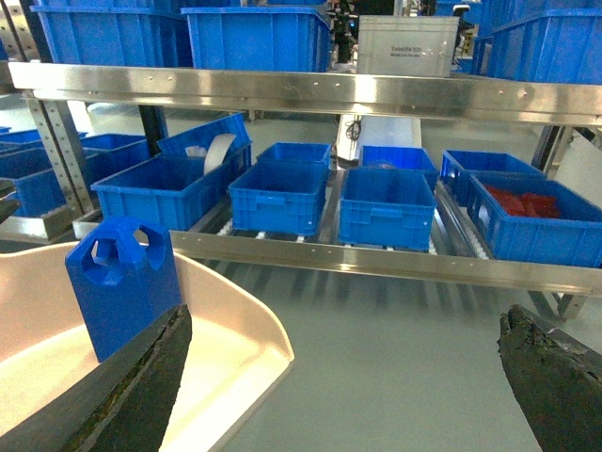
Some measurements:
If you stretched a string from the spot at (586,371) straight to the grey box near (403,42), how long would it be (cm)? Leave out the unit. 137.6
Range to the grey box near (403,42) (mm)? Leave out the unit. 1247
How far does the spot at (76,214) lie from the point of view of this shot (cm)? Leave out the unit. 144.4
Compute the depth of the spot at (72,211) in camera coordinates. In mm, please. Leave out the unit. 1444
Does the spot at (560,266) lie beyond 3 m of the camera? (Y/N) N
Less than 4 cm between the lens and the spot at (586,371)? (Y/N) N
